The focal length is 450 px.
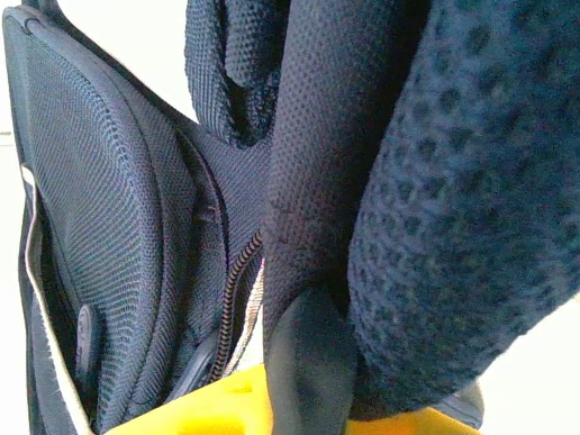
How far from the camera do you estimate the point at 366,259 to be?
0.062m

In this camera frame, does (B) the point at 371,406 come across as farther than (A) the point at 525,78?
Yes

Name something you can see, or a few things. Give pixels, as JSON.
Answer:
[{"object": "padded mesh strap", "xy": [498, 172]}]

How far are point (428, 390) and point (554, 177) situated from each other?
1.44 inches

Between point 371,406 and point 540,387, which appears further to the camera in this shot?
point 540,387

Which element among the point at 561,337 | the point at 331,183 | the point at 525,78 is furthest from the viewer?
the point at 561,337

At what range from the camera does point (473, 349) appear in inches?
2.36

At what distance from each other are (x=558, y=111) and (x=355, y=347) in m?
0.041

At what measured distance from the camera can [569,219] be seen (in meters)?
0.048

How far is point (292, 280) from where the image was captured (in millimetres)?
72

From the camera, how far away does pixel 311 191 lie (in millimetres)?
65

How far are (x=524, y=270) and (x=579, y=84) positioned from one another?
22 millimetres

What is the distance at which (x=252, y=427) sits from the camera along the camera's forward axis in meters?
0.067

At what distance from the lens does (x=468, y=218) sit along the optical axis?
0.052m

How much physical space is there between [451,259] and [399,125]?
0.058 feet

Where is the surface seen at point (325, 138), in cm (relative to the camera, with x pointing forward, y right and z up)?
(6.2, 0.5, 1.1)

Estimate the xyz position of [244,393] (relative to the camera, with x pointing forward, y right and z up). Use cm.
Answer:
(7.8, -0.8, -3.1)

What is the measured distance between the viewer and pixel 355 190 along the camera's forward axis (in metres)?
0.065
